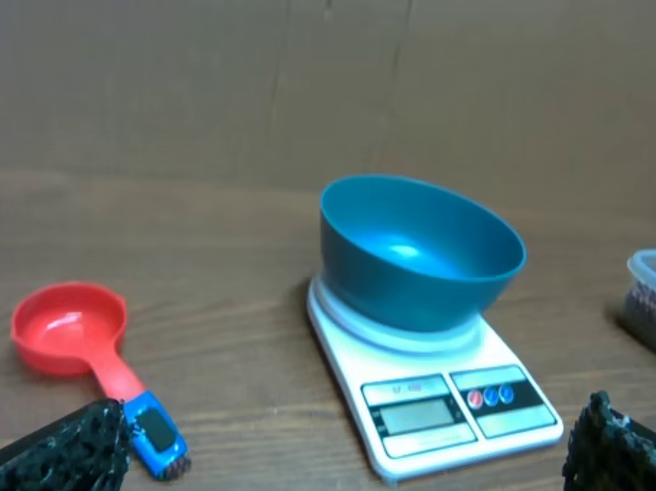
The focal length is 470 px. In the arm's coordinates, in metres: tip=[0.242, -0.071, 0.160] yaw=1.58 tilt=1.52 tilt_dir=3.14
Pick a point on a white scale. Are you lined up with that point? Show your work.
White scale: at (451, 409)
Going straight down, the gripper lands: below the picture
Offset right in the picture ≈ 0.104 m
Offset up in the picture ≈ 0.165 m
Picture right, in the arm's axes = (cos(yaw), sin(yaw)) = (cos(1.58), sin(1.58)) = (-0.009, 1.000)
Picture up, in the arm's axes = (-sin(yaw), cos(yaw)) = (-1.000, -0.009)
Move = offset right × picture right + offset up × picture up = 0.104 × (-0.009, 1.000) + 0.165 × (-1.000, -0.009) = (-0.166, 0.103) m
New position = tip + move = (0.242, -0.071) + (-0.166, 0.103) = (0.076, 0.032) m
Length of the move = √((-0.166)² + 0.103²) = 0.195 m
Lined up (within 0.02 m)? 0.195 ≥ 0.02, so no
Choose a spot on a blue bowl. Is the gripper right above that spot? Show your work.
Blue bowl: at (422, 253)
Going straight down, the gripper lands: below the picture
Offset right in the picture ≈ 0.093 m
Offset up in the picture ≈ 0.329 m
Picture right, in the arm's axes = (cos(yaw), sin(yaw)) = (cos(1.58), sin(1.58)) = (-0.009, 1.000)
Picture up, in the arm's axes = (-sin(yaw), cos(yaw)) = (-1.000, -0.009)
Move = offset right × picture right + offset up × picture up = 0.093 × (-0.009, 1.000) + 0.329 × (-1.000, -0.009) = (-0.330, 0.090) m
New position = tip + move = (0.242, -0.071) + (-0.330, 0.090) = (-0.088, 0.019) m
Length of the move = √((-0.330)² + 0.090²) = 0.342 m
Lined up (within 0.02 m)? 0.342 ≥ 0.02, so no
